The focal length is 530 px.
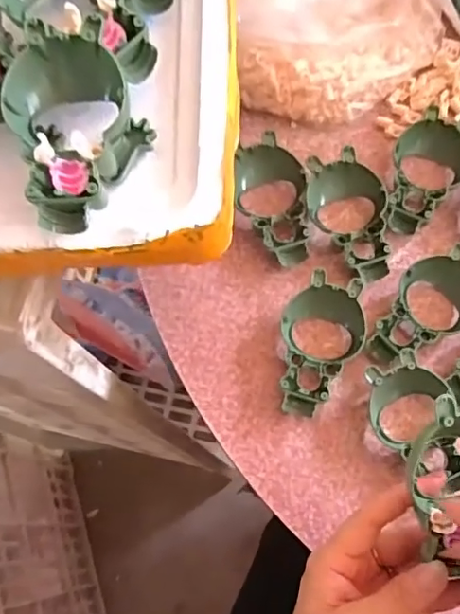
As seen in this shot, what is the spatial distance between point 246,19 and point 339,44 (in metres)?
0.07

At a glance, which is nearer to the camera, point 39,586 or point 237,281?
point 237,281

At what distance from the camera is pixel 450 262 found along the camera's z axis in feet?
1.28

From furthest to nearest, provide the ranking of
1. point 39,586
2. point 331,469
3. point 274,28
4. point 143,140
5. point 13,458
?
point 13,458 → point 39,586 → point 274,28 → point 331,469 → point 143,140

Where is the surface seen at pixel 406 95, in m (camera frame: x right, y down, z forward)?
(0.151, -0.174, 0.470)

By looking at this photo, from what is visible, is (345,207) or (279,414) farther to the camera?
(345,207)

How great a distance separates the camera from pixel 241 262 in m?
0.43

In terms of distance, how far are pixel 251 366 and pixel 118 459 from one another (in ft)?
2.74

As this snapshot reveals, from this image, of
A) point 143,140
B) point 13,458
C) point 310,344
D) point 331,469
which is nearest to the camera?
point 143,140

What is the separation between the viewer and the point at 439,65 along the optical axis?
472mm

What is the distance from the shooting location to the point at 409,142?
43.9 centimetres

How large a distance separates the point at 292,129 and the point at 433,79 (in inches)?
4.98

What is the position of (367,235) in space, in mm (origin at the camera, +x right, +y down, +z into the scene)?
(107, -53, 415)

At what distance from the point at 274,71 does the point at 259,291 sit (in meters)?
0.17

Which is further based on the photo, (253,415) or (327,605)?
(253,415)

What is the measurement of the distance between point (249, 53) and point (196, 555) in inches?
36.54

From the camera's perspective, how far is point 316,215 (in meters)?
0.44

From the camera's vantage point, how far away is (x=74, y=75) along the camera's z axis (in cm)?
30.7

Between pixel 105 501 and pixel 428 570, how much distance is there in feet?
3.25

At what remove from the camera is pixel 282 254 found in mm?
413

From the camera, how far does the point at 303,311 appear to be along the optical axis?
15.42 inches

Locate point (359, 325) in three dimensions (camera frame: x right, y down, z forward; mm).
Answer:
(96, 14, 385)

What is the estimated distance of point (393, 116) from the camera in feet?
1.54
